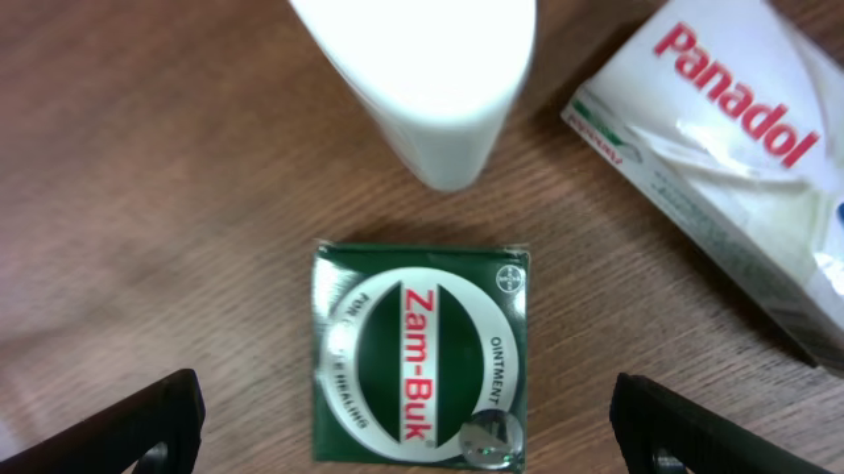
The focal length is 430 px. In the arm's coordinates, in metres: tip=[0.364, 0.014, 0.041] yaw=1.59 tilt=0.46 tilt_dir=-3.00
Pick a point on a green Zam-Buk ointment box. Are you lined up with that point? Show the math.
Green Zam-Buk ointment box: at (420, 323)
Going straight down, the gripper lands at: (422, 364)
Offset right in the picture ≈ -0.001 m
Offset up in the picture ≈ 0.012 m
Picture right, in the arm's axes = (cos(yaw), sin(yaw)) = (cos(1.59), sin(1.59)) = (-0.019, 1.000)
Picture up, in the arm's axes = (-sin(yaw), cos(yaw)) = (-1.000, -0.019)
Move = offset right × picture right + offset up × picture up = -0.001 × (-0.019, 1.000) + 0.012 × (-1.000, -0.019) = (-0.012, -0.001) m
Target = tip + move = (0.364, 0.014) + (-0.012, -0.001) = (0.352, 0.013) m
Length of the move = √((-0.012)² + (-0.001)²) = 0.012 m
Lined up (within 0.02 m)? 0.012 < 0.02, so yes
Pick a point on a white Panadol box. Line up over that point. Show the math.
White Panadol box: at (707, 111)
Going straight down, the gripper lands at: (422, 364)
Offset right in the picture ≈ 0.075 m
Offset up in the picture ≈ 0.070 m
Picture right, in the arm's axes = (cos(yaw), sin(yaw)) = (cos(1.59), sin(1.59)) = (-0.019, 1.000)
Picture up, in the arm's axes = (-sin(yaw), cos(yaw)) = (-1.000, -0.019)
Move = offset right × picture right + offset up × picture up = 0.075 × (-0.019, 1.000) + 0.070 × (-1.000, -0.019) = (-0.071, 0.074) m
Target = tip + move = (0.364, 0.014) + (-0.071, 0.074) = (0.293, 0.088) m
Length of the move = √((-0.071)² + 0.074²) = 0.103 m
Lined up before the move (within 0.02 m)? 0.103 ≥ 0.02, so no
